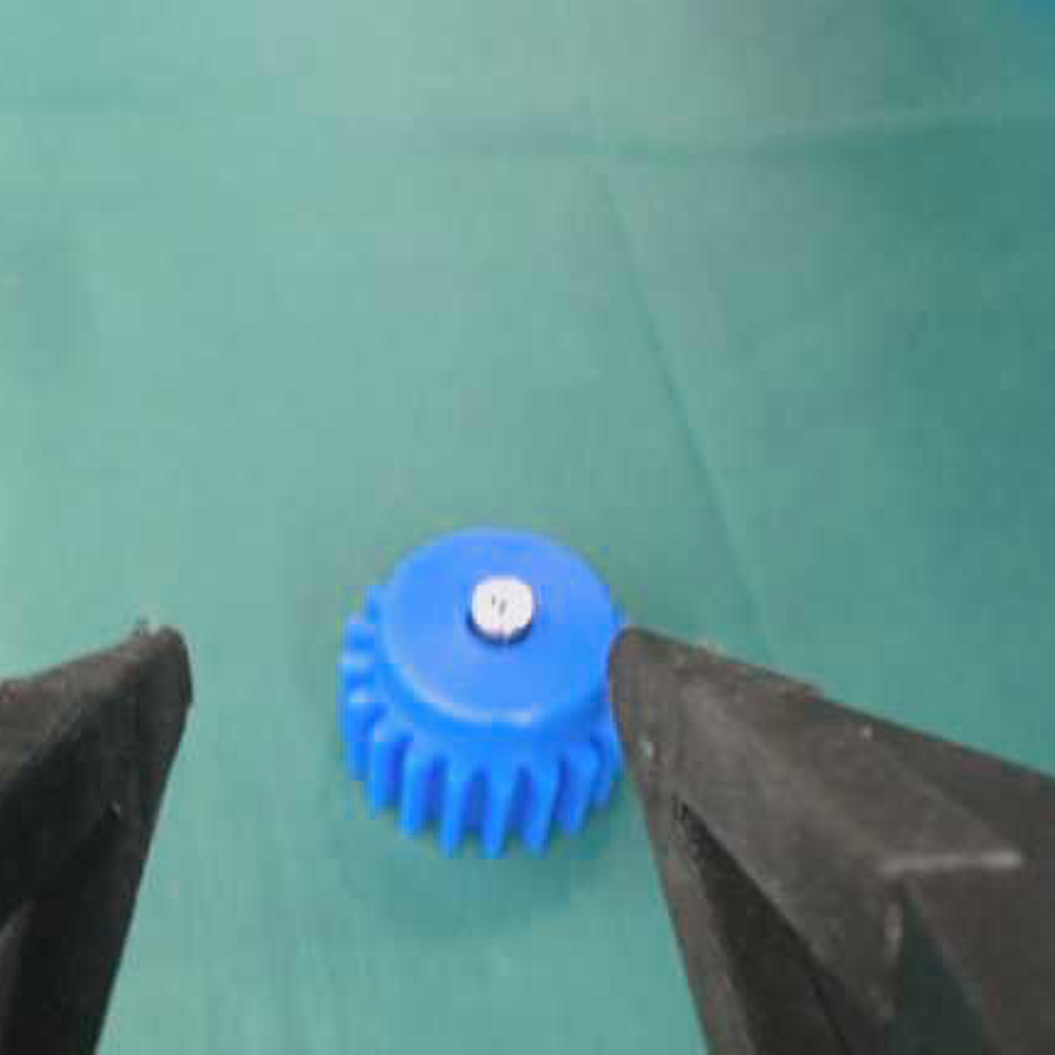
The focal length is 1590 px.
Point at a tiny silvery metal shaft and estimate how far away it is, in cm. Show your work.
Location: (505, 608)
Edges: (471, 609), (534, 609)
Size in the image = 534 - 471 = 63 px
Real size: about 1.3 cm
Depth = focal length * real size / size in the image = 1590 * 1.3 / 63 = 32.8 cm
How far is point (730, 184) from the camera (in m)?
0.474
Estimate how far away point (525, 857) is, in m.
0.343
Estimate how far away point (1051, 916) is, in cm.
8.1
